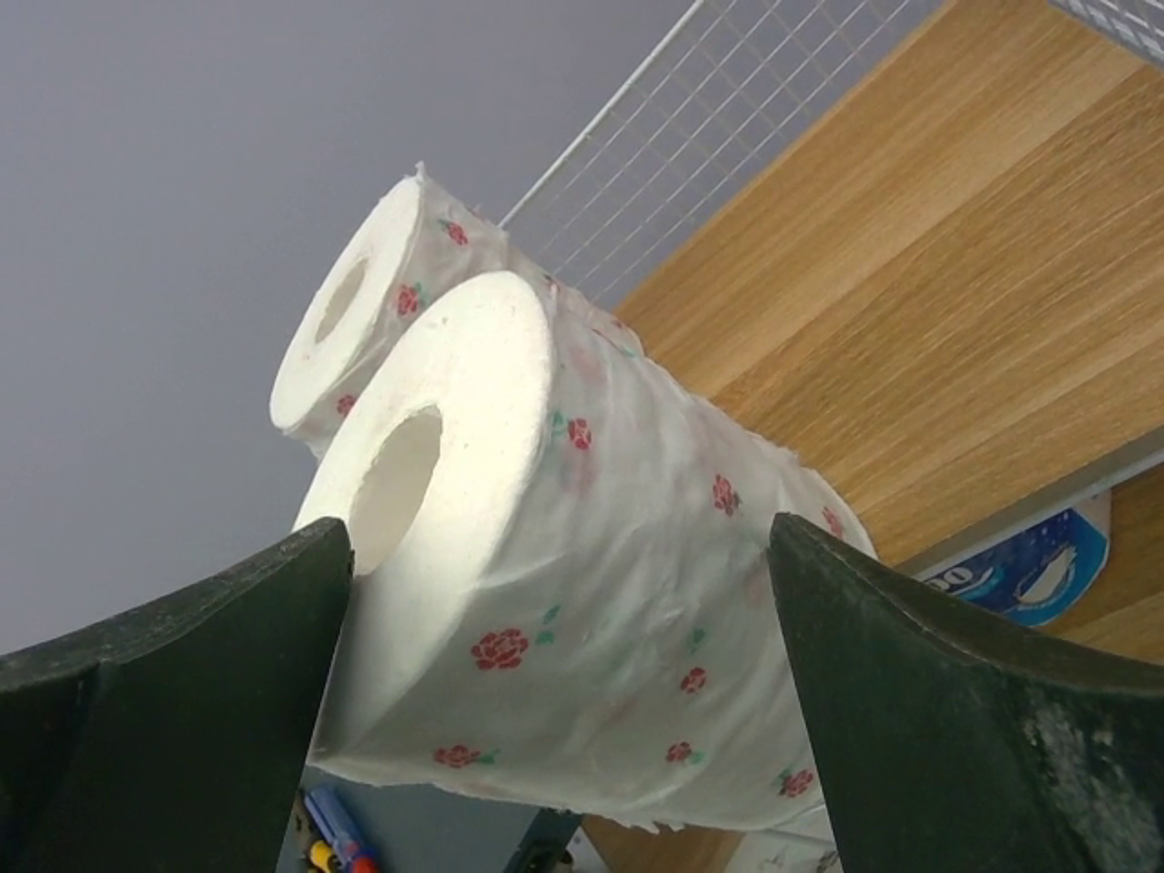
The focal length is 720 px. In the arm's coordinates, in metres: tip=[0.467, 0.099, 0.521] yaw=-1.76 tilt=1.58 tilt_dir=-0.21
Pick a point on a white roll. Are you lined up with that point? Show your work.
White roll: at (564, 641)
Where the gripper would land if lowered vertically: (557, 534)
Error right in the image ≈ 0.011 m
Error up in the image ≈ -0.030 m
Image right, in the arm's axes = (cos(yaw), sin(yaw)) = (cos(-1.76), sin(-1.76)) = (-0.188, -0.982)
Image up, in the arm's axes = (-sin(yaw), cos(yaw)) = (0.982, -0.188)
Move = error right * image right + error up * image up = 0.011 * (-0.188, -0.982) + (-0.030) * (0.982, -0.188) = (-0.032, -0.005) m
Goal = tip + move = (0.467, 0.099) + (-0.032, -0.005) = (0.435, 0.094) m
Length of the move = sqrt((-0.032)^2 + (-0.005)^2) = 0.032 m
Lined up (within 0.02 m)? 0.032 >= 0.02, so no
